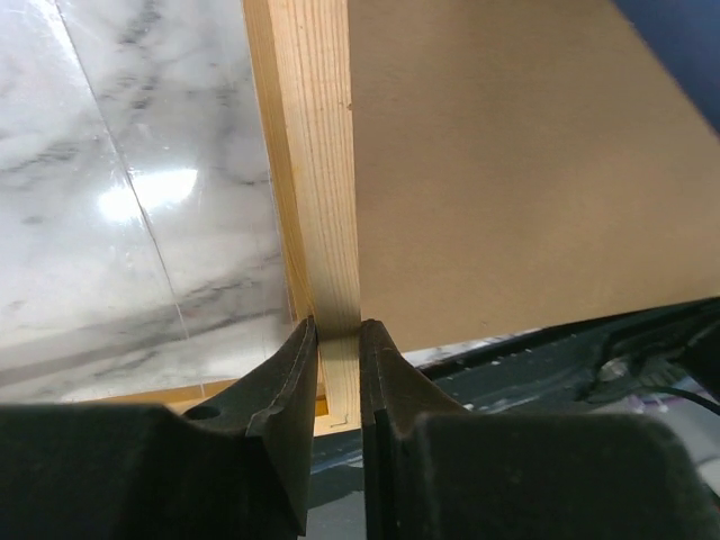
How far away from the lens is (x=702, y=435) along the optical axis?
570 millimetres

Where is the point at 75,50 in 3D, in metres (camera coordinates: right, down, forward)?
(-0.082, -0.064, 0.124)

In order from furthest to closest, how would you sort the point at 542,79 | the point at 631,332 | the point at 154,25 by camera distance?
the point at 631,332
the point at 542,79
the point at 154,25

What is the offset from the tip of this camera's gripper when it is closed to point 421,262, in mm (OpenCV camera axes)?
(35, -25, 65)

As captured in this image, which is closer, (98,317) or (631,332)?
(98,317)

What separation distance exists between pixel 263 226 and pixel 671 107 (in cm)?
19.3

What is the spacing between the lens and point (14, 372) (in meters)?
0.189

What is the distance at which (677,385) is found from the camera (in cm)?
38.6

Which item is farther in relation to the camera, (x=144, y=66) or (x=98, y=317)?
(x=98, y=317)

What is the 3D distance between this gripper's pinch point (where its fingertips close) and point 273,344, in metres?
0.088

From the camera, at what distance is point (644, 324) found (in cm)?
33.2

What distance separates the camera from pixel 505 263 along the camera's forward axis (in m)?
0.233

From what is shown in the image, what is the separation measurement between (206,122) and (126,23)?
1.34 inches

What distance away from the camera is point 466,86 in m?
0.164

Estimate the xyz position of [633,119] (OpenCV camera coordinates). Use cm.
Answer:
(12.3, -7.1, 19.8)

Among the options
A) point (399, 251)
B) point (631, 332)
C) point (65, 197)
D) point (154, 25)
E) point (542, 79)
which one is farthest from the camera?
point (631, 332)

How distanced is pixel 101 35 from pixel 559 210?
201 millimetres

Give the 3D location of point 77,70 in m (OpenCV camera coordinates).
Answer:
(-0.083, -0.060, 0.127)

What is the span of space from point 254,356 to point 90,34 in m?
0.153

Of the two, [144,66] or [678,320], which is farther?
[678,320]

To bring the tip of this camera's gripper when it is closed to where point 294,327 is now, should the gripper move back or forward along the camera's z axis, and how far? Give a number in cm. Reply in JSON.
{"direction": "forward", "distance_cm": 7.2}

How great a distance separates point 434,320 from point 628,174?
0.402ft

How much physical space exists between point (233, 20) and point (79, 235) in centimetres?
9.4

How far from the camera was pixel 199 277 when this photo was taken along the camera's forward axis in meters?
0.186

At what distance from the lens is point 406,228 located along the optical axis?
0.198 meters

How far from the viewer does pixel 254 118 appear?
0.151m

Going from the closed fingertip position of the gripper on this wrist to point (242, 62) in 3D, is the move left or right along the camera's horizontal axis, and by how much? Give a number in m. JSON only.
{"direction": "left", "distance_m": 0.032}
